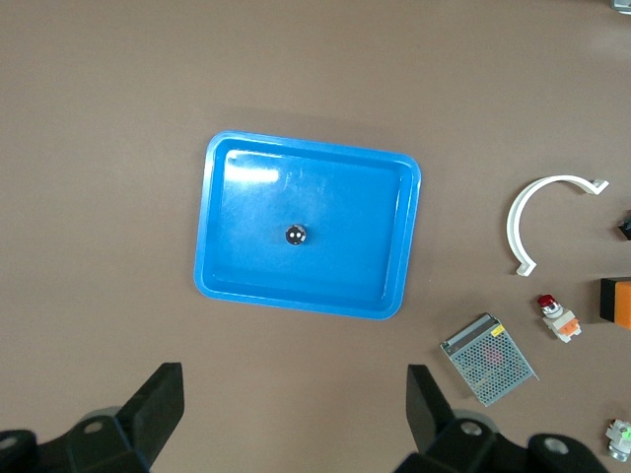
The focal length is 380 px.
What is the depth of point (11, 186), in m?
0.611
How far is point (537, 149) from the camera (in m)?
0.622
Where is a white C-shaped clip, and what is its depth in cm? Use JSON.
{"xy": [595, 187], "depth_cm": 60.4}
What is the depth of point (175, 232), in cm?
62.4
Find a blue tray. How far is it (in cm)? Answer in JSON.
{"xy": [274, 189], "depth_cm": 62.0}
